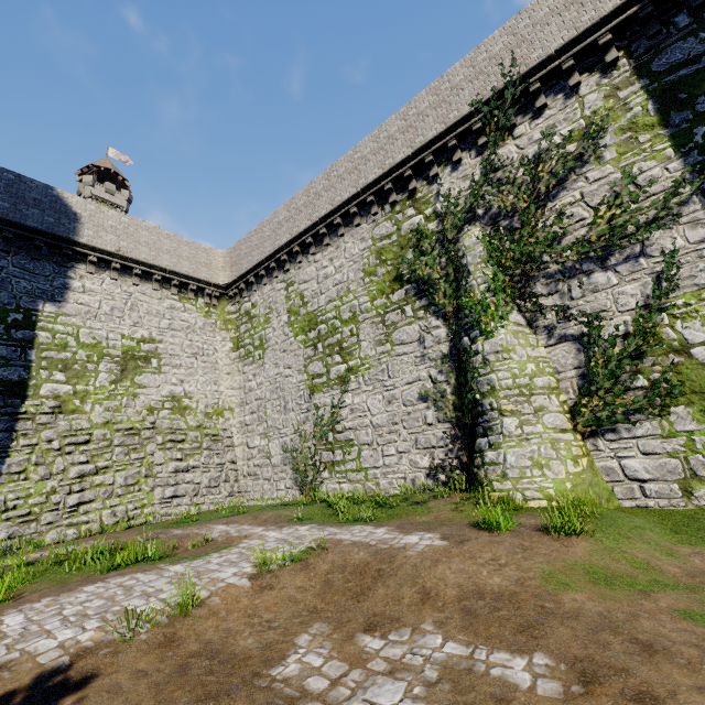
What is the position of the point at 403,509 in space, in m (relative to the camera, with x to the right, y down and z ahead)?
(1.55, 4.73, 10.63)

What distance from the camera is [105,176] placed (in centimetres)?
6088

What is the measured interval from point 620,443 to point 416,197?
443 inches

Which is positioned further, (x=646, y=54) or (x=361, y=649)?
(x=646, y=54)

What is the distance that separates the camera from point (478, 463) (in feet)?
35.1

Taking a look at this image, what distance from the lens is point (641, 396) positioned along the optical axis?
9141 mm

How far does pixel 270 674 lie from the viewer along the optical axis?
4379mm

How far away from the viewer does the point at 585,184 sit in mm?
10773

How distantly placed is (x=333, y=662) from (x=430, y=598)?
1823mm

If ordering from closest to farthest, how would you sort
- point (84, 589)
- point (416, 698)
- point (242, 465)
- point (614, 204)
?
point (416, 698) < point (84, 589) < point (614, 204) < point (242, 465)

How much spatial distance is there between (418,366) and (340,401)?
4.12m

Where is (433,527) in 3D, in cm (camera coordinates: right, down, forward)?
(196, 424, 855)

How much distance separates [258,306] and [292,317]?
3.30 m

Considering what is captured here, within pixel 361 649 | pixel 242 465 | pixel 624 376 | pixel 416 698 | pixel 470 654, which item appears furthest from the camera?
pixel 242 465

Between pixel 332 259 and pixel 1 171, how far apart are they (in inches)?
578

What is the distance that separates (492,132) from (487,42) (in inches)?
139

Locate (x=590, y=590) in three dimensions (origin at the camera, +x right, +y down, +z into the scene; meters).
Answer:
(3.59, 3.59, 5.30)

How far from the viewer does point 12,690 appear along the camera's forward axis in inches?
164

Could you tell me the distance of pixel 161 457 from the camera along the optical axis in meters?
16.7

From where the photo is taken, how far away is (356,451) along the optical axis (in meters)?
14.9

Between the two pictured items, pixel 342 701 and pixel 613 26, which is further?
pixel 613 26

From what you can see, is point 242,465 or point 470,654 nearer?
point 470,654

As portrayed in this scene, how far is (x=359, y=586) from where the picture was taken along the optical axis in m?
6.40
